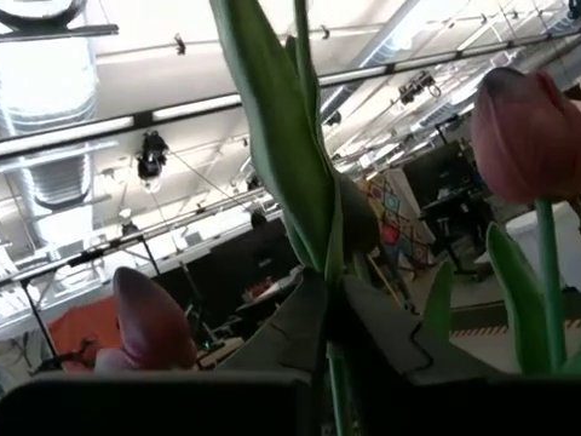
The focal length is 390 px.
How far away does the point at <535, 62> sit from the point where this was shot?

4.93 metres

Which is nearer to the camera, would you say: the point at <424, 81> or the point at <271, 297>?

the point at <271, 297>

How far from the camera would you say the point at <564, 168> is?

0.11 metres

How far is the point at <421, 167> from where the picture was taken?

4.59 metres

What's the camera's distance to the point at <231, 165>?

5.68 metres

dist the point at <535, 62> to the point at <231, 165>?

4.24 metres

